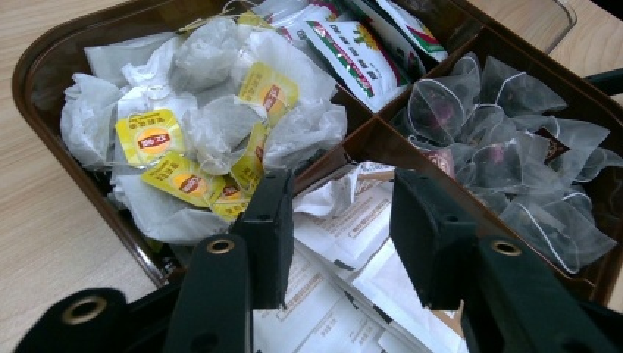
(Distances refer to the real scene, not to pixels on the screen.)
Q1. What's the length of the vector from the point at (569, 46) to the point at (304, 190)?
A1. 35.7 cm.

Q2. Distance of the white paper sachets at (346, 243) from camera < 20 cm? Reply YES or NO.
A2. YES.

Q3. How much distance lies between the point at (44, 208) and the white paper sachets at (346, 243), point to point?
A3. 15.8 cm.

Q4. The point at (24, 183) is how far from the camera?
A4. 17.0 cm.

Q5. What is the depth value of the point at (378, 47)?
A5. 21.7 cm.

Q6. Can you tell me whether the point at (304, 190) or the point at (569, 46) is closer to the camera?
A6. The point at (304, 190).

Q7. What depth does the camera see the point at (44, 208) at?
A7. 16.6 cm.

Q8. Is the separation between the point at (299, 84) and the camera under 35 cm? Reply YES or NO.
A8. YES.

